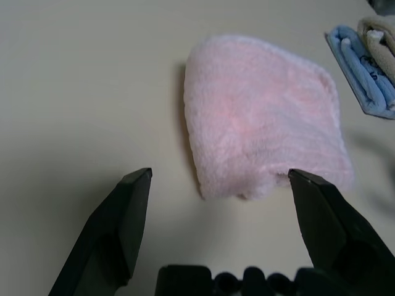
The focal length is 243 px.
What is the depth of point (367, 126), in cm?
34.8
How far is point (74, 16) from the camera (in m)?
0.192
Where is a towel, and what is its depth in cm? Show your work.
Location: (262, 141)
Edge pixels: (259, 39), (273, 187)
Size in pixels = √((273 - 259)² + (187 - 39)²) = 149 px
Physical size ≈ 11.7 cm
Distance from the camera = focal length · physical size / size in pixels = 243 · 11.7 / 149 = 19.1 cm
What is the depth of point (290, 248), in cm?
19.2
